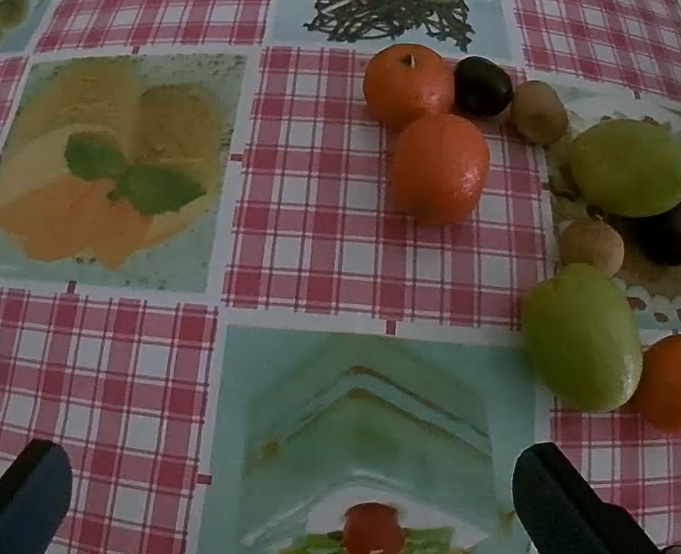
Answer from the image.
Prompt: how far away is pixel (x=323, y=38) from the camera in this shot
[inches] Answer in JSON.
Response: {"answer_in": 9.1}

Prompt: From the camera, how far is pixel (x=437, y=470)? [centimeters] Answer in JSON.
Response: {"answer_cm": 17.3}

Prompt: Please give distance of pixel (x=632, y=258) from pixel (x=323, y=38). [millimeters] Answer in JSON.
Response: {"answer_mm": 167}

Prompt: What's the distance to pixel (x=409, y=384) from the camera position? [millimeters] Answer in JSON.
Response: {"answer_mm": 183}

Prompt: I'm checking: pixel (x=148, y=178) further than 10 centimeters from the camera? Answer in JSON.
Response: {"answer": true}

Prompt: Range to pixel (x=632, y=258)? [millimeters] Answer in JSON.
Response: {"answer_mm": 202}

